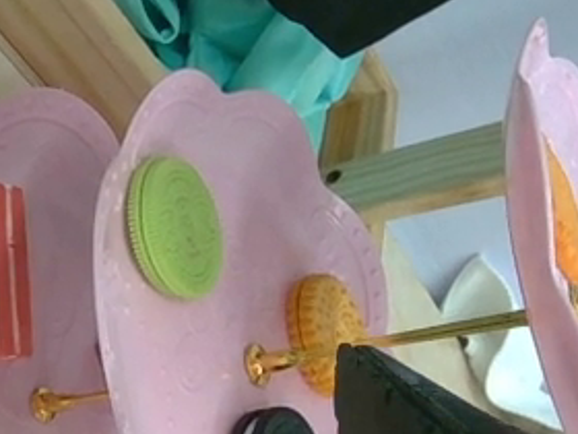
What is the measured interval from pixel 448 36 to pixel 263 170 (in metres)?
0.374

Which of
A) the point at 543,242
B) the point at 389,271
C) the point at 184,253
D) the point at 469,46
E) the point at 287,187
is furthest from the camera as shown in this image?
the point at 389,271

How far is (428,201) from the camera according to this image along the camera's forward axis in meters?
0.567

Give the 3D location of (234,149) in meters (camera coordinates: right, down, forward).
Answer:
(-0.020, -0.024, 0.323)

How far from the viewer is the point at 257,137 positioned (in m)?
0.335

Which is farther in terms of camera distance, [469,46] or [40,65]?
[469,46]

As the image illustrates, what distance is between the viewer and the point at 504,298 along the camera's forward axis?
0.824 metres

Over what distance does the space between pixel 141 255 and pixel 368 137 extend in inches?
15.98

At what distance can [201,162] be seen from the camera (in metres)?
0.302

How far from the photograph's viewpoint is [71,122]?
0.383 m

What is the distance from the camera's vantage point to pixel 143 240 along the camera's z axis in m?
0.256

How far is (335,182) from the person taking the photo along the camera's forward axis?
59.9 cm

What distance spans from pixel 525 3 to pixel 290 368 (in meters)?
0.418

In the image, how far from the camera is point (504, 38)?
2.216 ft

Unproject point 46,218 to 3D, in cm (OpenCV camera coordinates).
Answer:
(-10.2, 0.0, 36.8)

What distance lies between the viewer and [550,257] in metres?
0.212

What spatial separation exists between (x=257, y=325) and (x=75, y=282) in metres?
0.104

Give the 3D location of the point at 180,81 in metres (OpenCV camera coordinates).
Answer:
(-0.035, -0.043, 0.284)

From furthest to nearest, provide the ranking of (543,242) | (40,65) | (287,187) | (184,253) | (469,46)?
(469,46) > (40,65) > (287,187) > (184,253) > (543,242)

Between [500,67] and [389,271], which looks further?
[389,271]

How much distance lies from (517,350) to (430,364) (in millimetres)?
121

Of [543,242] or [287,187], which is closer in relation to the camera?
[543,242]

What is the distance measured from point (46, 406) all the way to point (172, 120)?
5.44 inches
